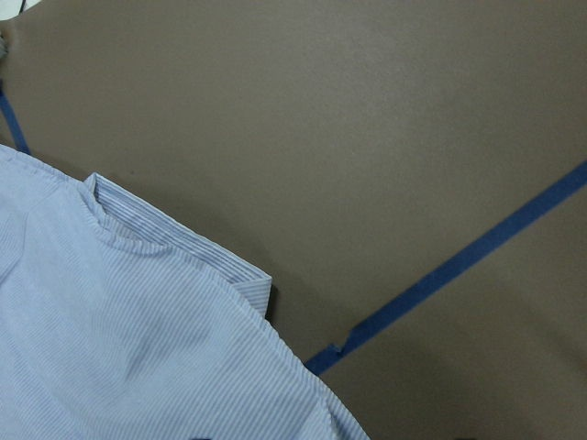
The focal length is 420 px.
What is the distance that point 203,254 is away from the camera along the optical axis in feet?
0.900

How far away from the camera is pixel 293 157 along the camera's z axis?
274 mm

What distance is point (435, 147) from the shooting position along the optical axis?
0.246 m

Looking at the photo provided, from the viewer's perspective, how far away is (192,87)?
12.28 inches

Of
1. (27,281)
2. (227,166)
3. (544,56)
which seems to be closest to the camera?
(544,56)

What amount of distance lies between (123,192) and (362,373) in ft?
0.656

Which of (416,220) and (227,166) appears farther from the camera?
(227,166)

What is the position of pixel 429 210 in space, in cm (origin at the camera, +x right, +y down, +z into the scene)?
(7.6, -0.5, 23.9)

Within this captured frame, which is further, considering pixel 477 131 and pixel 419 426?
pixel 477 131

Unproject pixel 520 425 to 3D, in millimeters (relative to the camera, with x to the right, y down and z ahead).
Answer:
(109, 100, 204)

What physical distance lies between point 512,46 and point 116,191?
275 mm

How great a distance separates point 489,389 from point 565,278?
6.7 cm

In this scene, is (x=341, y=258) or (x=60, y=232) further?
(x=60, y=232)

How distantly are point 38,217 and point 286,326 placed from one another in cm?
20.9

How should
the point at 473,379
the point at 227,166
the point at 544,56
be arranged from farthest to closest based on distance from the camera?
the point at 227,166 > the point at 544,56 > the point at 473,379

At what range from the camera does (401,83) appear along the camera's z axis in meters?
0.261

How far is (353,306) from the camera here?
24.1cm

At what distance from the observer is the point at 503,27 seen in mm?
249

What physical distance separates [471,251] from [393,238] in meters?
0.042

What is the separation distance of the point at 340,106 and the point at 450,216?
0.098 m

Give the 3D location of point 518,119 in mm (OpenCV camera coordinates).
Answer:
(124, -55, 235)

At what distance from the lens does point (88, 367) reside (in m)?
0.278

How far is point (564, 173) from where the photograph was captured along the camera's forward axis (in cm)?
22.2
